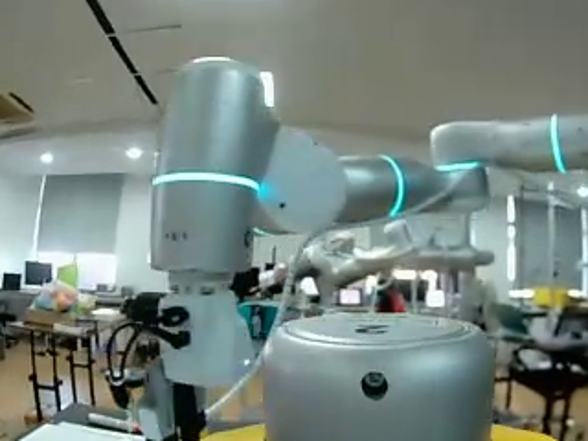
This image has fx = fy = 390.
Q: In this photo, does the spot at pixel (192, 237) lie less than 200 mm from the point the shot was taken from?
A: no
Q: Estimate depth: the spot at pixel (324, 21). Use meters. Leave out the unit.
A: 2.294
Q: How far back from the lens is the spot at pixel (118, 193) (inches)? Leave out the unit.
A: 197.9
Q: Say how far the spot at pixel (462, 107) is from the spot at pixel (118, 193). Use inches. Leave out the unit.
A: 172.5
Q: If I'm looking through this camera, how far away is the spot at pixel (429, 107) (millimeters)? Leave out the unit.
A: 3314
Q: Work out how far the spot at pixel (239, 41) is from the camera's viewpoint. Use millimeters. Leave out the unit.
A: 2577
